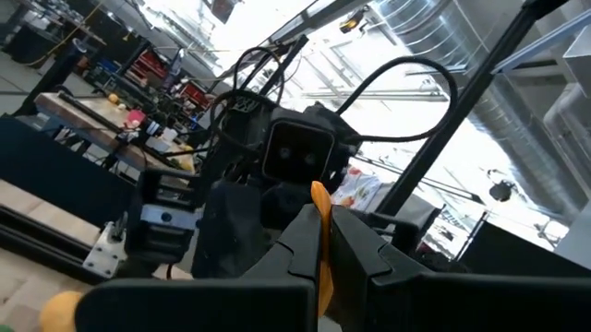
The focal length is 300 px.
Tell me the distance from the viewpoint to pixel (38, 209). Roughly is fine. Approximately 56 cm.
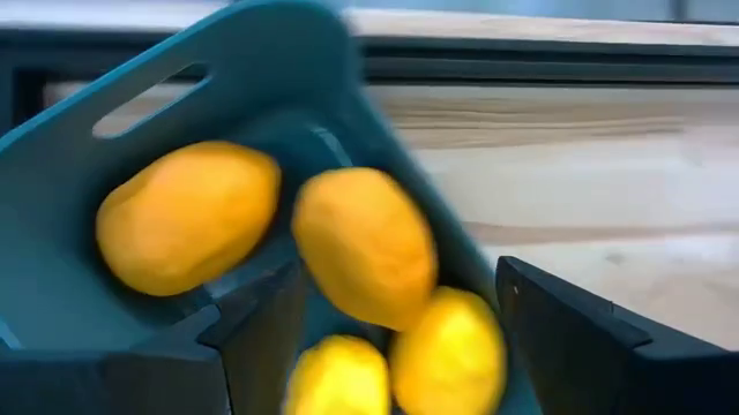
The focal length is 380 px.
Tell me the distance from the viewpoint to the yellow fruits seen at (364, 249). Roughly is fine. Approximately 15 cm.
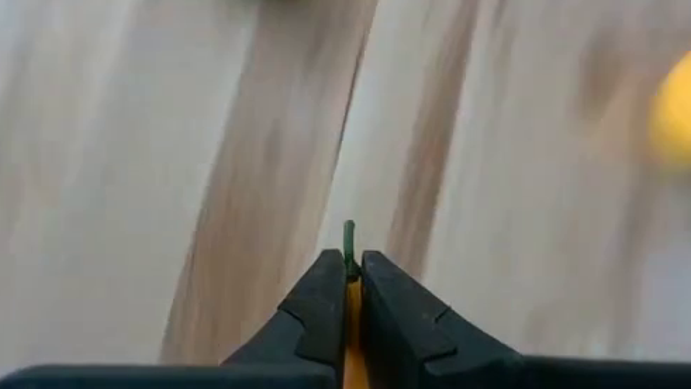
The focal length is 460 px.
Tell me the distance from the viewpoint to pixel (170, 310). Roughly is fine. Approximately 15 cm.
